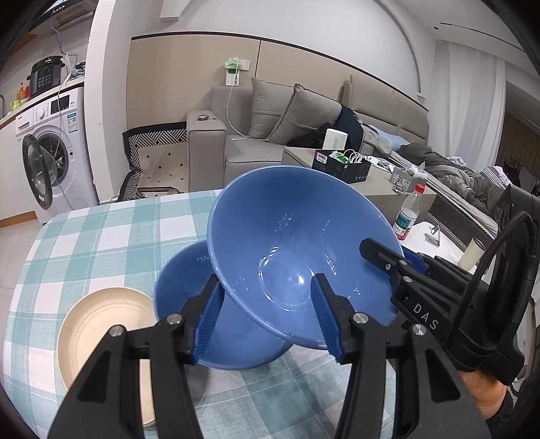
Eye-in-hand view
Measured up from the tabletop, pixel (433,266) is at 186 mm.
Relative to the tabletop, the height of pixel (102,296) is 35 mm.
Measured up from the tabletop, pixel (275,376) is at 0 mm.
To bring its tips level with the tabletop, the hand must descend 177 mm.
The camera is 283 mm above the tabletop.
